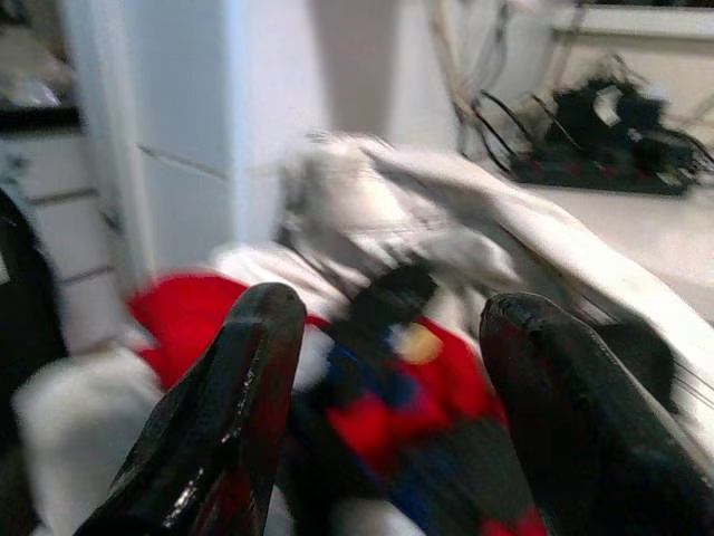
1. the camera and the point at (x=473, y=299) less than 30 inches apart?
yes
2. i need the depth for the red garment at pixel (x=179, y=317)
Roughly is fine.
Looks like 8 inches.
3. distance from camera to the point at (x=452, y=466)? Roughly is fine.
7 inches or so.
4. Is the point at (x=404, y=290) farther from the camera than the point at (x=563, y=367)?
yes
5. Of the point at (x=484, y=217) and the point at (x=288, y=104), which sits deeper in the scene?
the point at (x=288, y=104)
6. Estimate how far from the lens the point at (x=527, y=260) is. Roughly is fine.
It's roughly 10 inches from the lens.
